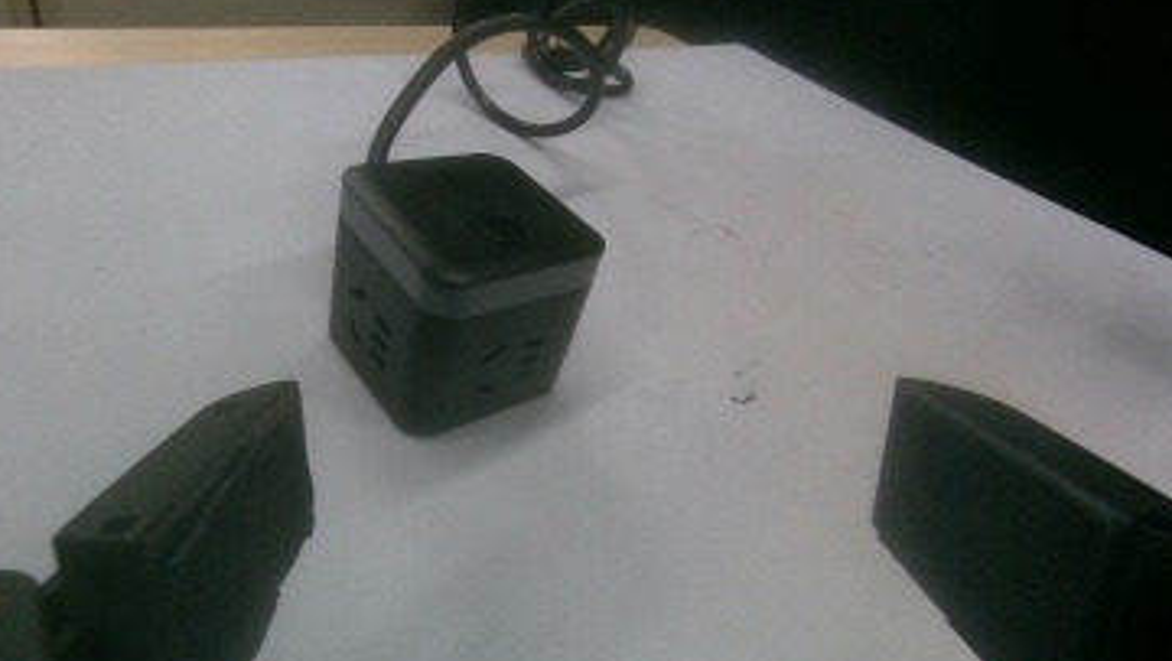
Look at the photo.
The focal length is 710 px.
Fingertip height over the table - 79 mm.
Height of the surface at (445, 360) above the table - 31 mm.
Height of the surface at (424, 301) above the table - 48 mm.
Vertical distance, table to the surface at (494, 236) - 58 mm.
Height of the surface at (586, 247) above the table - 57 mm.
